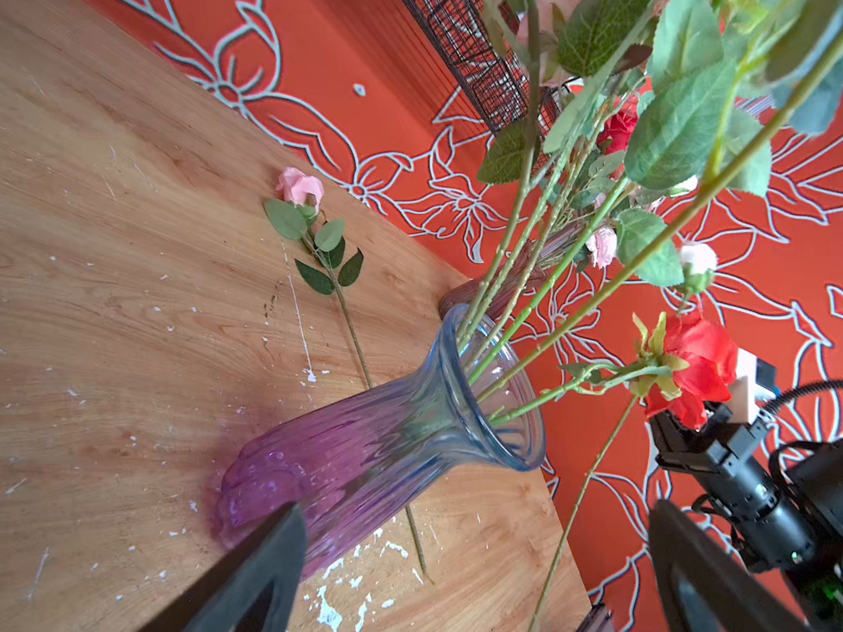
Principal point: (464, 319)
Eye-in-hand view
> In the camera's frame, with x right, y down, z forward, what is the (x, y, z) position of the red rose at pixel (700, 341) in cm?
(17.1, 2.2, 27.8)
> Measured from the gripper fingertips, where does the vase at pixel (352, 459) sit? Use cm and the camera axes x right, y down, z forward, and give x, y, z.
(-7.5, 3.5, 13.2)
